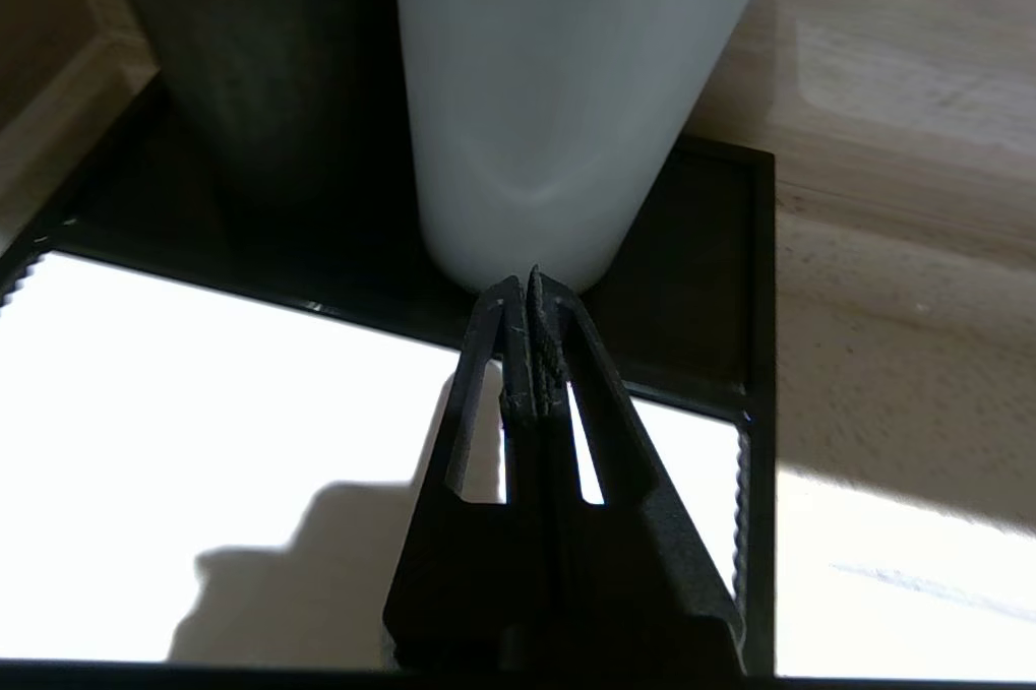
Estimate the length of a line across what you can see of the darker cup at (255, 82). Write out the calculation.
Physical size ≈ 5.5 cm
Endpoints: (165, 82), (391, 82)
Size in the image = 391 - 165 = 226 px
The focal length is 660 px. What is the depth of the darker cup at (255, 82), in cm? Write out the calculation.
Depth = focal length * physical size / size in the image = 660 * 5.5 / 226 = 16.1 cm
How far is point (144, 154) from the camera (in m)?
0.207
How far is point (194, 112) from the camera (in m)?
0.166
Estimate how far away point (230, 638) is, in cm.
13.5
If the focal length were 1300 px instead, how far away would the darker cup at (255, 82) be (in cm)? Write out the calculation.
Depth = focal length * physical size / size in the image = 1300 * 5.5 / 226 = 31.6 cm
